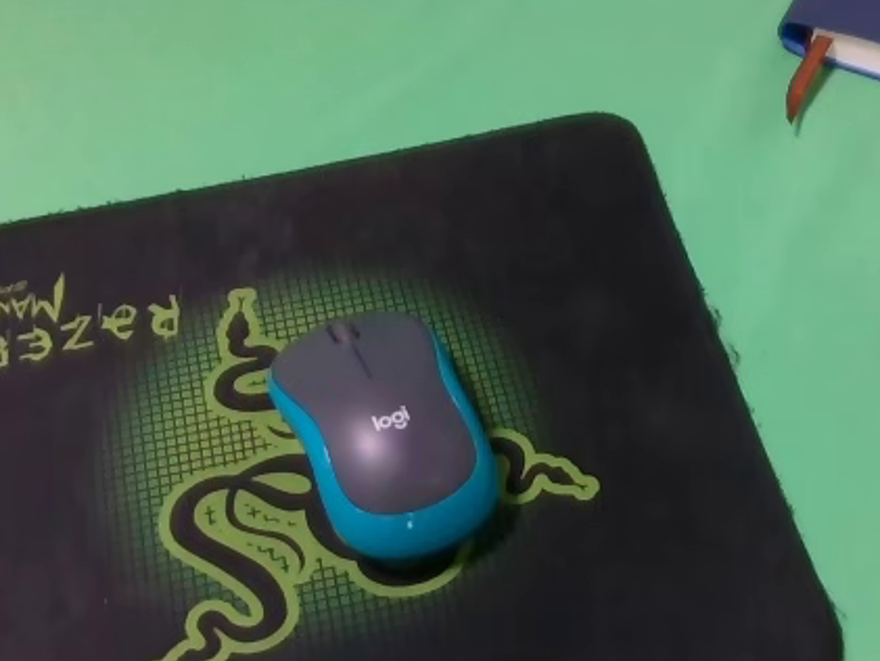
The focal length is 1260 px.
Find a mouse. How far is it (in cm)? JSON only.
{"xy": [368, 394], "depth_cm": 37.2}
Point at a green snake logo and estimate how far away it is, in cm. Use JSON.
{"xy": [243, 521], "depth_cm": 39.2}
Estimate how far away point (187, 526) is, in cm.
39.2
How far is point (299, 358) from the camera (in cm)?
39.3
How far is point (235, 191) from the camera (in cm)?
46.6
